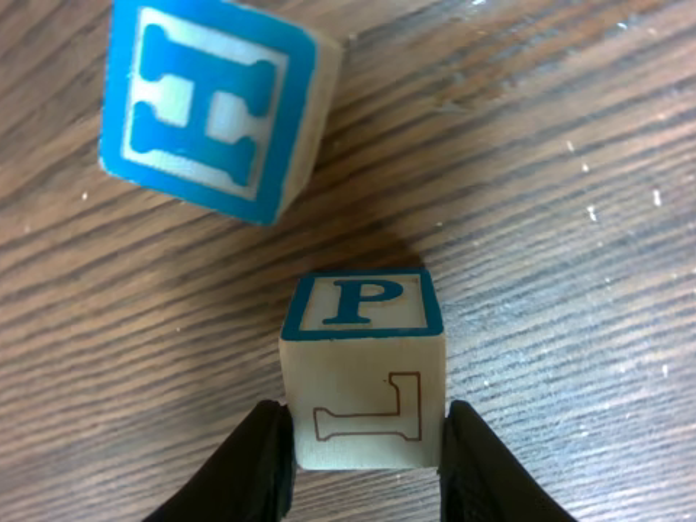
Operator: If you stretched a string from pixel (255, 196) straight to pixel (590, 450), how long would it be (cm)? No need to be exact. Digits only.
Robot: 11
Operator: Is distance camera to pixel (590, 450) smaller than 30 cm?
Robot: Yes.
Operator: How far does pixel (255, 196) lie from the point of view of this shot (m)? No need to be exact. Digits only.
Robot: 0.07
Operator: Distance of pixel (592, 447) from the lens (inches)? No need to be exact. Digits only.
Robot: 5
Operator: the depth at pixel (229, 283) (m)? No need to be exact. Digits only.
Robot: 0.11
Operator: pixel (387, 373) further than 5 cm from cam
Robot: Yes.
